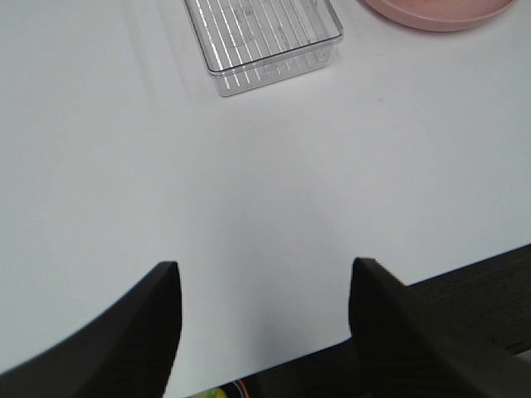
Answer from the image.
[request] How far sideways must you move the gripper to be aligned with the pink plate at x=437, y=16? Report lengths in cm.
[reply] right: 18.9
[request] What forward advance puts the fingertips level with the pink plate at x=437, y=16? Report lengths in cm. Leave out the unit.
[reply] 36.7
